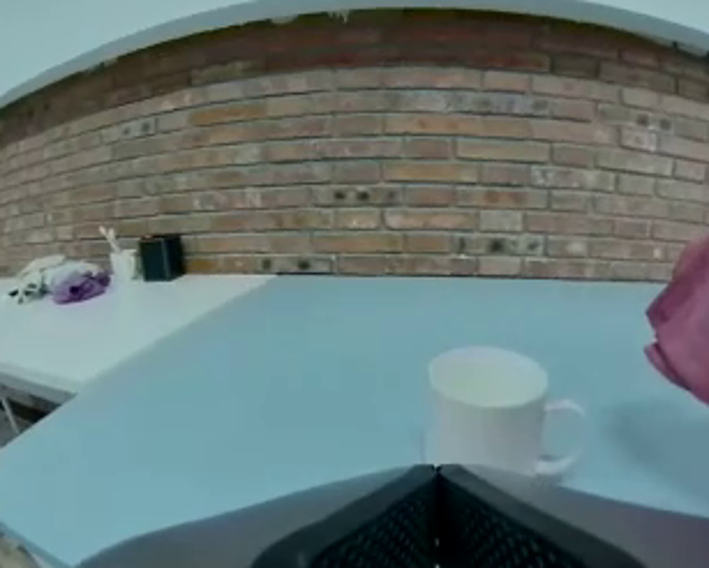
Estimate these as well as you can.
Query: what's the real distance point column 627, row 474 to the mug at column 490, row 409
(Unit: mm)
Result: about 148 millimetres
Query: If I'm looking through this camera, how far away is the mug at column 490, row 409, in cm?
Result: about 18.2 centimetres
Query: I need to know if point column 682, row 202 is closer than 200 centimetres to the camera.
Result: yes
